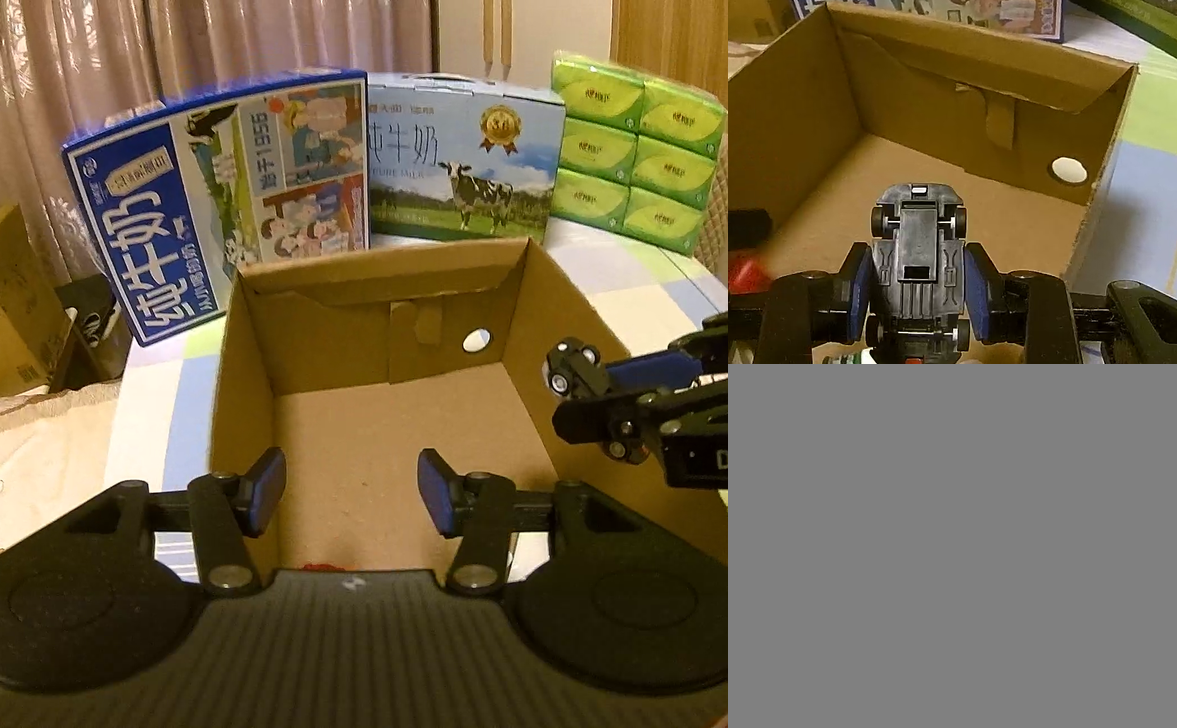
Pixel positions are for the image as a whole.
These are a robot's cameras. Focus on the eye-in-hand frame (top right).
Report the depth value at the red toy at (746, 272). 28.4 centimeters.
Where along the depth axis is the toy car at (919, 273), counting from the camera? 13.1 centimeters.
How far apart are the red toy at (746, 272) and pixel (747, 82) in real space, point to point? 12.2 centimeters.
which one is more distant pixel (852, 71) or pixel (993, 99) Pixel (852, 71).
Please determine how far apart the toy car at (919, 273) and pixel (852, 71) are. 24.2 centimeters.
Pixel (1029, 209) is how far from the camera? 32.9 centimeters.
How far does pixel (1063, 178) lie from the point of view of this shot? 31.9 centimeters.
